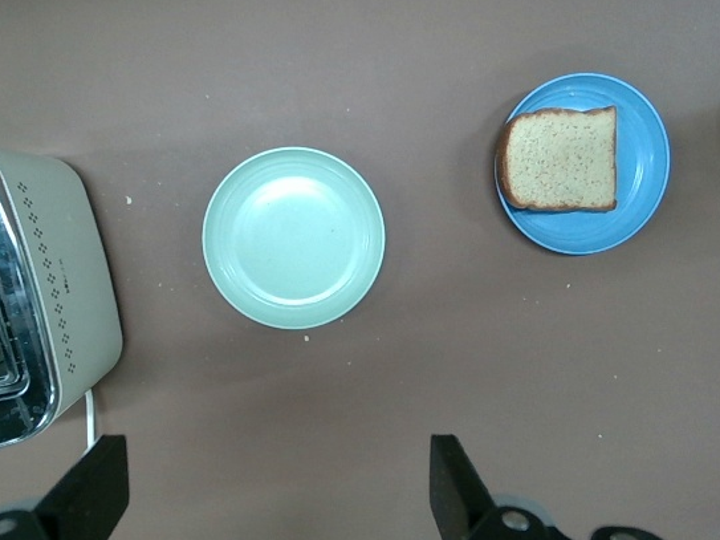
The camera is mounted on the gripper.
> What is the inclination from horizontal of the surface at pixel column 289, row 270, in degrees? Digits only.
2
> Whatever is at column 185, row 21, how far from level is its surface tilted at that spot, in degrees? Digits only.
0
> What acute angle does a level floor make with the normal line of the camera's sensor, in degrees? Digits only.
80
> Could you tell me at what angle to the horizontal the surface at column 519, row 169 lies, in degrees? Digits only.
2
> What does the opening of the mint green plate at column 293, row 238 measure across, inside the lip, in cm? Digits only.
18
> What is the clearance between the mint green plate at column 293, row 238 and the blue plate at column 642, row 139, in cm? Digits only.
13
